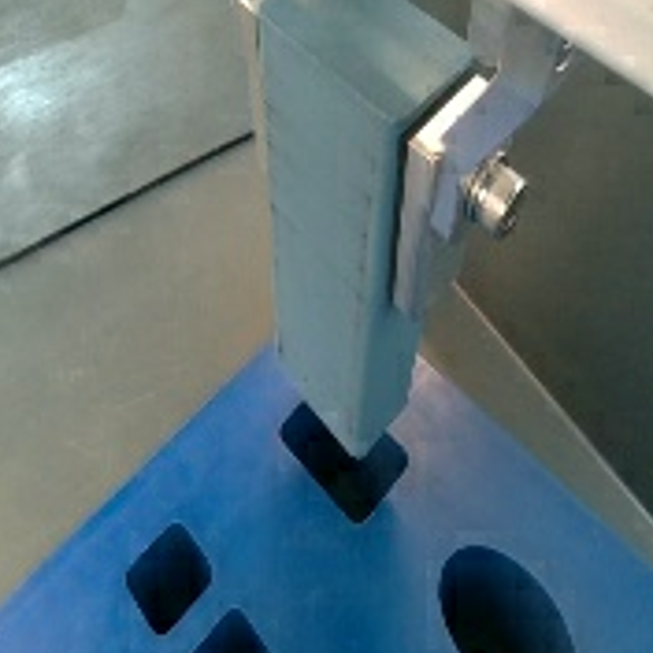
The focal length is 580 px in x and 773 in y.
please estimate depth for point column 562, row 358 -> 27.2 centimetres
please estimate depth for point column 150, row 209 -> 36.5 centimetres
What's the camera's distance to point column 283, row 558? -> 19.3 centimetres
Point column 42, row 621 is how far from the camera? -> 18.6 centimetres
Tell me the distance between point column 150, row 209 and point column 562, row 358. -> 25.0 centimetres
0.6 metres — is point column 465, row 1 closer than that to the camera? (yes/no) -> yes
